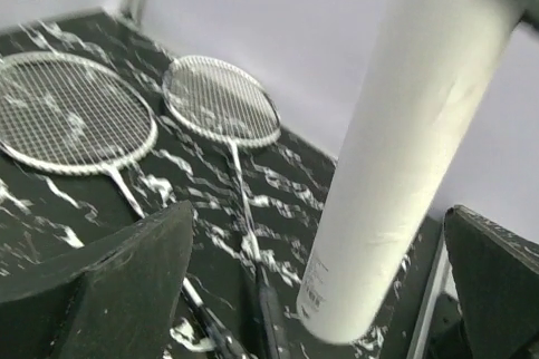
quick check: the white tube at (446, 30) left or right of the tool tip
Should be right.
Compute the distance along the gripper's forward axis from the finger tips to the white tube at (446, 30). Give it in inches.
3.5 inches in the pointing direction.
